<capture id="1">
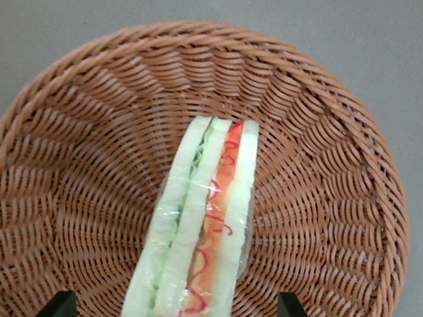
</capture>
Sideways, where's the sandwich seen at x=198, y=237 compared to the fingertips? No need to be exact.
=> 1 centimetre to the right, more or less.
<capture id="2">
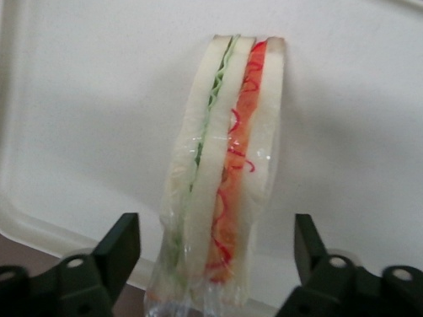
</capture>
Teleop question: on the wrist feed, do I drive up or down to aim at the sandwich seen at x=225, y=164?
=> Shift up.
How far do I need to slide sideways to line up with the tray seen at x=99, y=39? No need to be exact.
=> 9 centimetres to the left.
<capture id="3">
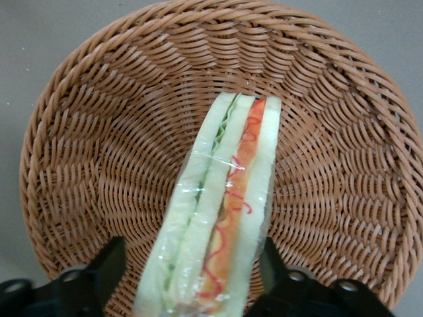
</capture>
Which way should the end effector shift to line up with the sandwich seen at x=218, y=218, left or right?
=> For the sandwich seen at x=218, y=218, it's right.
